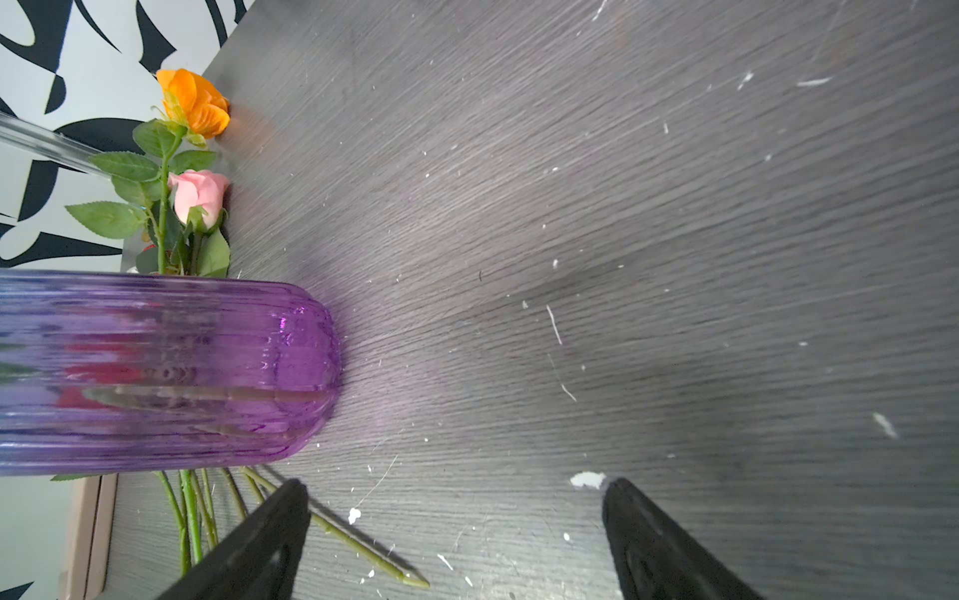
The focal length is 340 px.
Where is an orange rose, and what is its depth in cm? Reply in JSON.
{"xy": [195, 105], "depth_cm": 36.6}
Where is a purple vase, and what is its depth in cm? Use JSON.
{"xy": [155, 371], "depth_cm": 15.4}
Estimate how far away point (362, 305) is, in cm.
21.5
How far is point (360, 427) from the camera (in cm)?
20.0
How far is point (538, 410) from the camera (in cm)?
14.1
